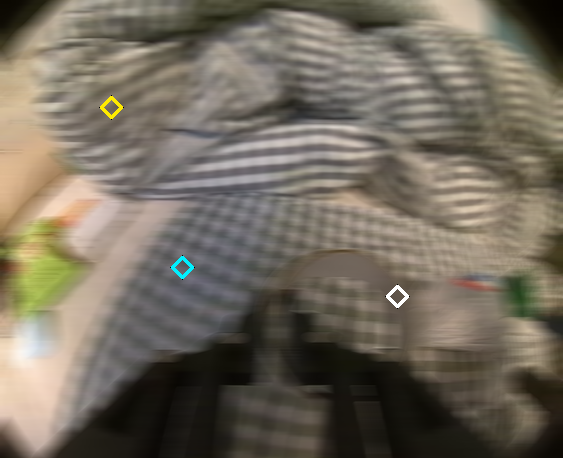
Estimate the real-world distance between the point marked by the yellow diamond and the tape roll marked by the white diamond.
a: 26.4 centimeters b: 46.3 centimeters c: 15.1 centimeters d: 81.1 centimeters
a

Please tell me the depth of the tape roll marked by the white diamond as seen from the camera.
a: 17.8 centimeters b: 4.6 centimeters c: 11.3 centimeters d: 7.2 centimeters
c

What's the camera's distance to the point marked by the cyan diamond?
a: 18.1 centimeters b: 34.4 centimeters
a

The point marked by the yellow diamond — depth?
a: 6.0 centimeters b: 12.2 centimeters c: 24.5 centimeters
b

